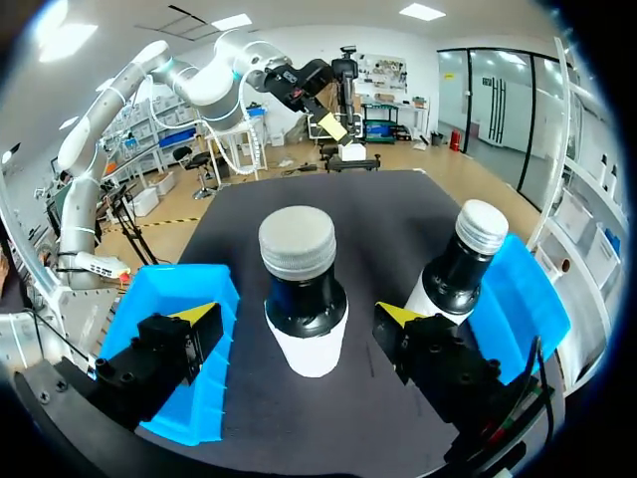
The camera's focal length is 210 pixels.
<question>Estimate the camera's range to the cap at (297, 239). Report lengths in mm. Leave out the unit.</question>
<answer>97</answer>
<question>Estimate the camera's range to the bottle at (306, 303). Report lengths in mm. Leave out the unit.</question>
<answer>114</answer>
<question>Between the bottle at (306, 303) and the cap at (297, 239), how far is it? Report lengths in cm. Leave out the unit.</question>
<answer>4.0</answer>
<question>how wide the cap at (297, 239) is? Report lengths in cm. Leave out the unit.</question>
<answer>3.6</answer>
